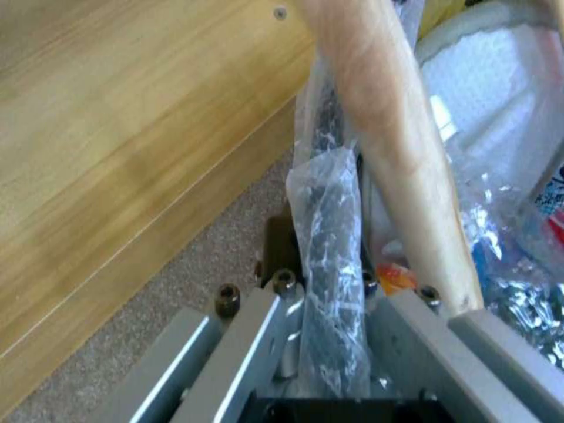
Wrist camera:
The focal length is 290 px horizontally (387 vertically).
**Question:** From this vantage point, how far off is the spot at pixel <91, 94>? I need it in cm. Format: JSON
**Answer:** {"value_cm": 23.0}

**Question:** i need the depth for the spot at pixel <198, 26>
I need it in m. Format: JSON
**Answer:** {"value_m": 0.249}

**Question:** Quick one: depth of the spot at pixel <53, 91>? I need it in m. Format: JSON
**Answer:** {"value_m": 0.227}

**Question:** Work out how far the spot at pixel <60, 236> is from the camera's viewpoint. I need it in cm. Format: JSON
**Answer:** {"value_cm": 21.0}

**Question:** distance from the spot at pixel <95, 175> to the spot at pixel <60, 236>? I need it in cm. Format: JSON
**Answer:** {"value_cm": 4.1}

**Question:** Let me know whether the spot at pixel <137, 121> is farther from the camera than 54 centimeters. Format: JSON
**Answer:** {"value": false}

